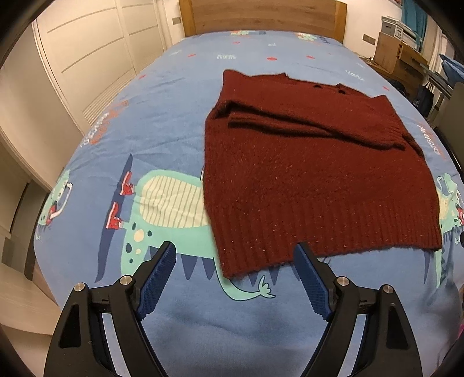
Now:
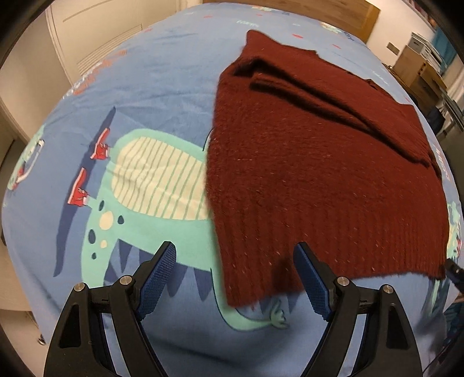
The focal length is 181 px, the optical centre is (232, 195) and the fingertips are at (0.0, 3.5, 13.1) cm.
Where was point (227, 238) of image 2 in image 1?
[219, 234]
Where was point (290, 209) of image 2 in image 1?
[262, 209]
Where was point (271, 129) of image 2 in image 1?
[245, 156]
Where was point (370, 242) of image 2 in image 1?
[337, 225]
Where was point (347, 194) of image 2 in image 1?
[309, 191]
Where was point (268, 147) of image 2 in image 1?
[243, 169]
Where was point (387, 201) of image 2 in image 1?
[352, 190]
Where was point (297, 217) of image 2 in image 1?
[269, 214]
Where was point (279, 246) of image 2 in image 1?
[256, 235]
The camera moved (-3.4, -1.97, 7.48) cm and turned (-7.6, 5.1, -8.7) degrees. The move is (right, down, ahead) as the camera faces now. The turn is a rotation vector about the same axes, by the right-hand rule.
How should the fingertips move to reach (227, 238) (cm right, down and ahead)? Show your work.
Match in image 1: (219, 234)
Lens distortion: small
Without the rotation = (219, 234) rotated by (7.6, -5.1, 8.7) degrees = (199, 206)
Parallax in y = 206 - 238 = -32 px
Pixels from centre = 206 - 195 = 11 px
Depth = (focal length * move down - pixels from centre * move ahead) / parallax = (181 * (-1.97) - 11 * 7.48) / (-32) = (-356.57 - 82.28) / (-32) = -438.85 / (-32) = 13.7 cm
Right of the camera = (x - centre x) * depth / focal length = (227 - 232) * 13.7 / 181 = -0.4 cm
Down from the camera = (y - centre y) * depth / focal length = (238 - 195) * 13.7 / 181 = 3.3 cm
From the fingertips = (right, down, depth) - fingertips = (-0.4, 3.3, 13.7) - (0.0, 3.5, 13.1) = (-0.4, -0.2, 0.6) cm
Is that point where the fingertips would close? maybe
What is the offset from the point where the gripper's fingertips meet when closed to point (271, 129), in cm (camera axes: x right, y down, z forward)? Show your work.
Match in image 1: (245, 156)
Lens distortion: too large to triangulate
Estimated depth ~ 17.4 cm
Right of the camera ~ 4.0 cm
Down from the camera ~ -6.8 cm
From the fingertips = (right, down, depth) - fingertips = (4.0, -6.8, 17.4) - (0.0, 3.5, 13.1) = (4.0, -10.3, 4.3) cm
Is that point where the fingertips would close? no
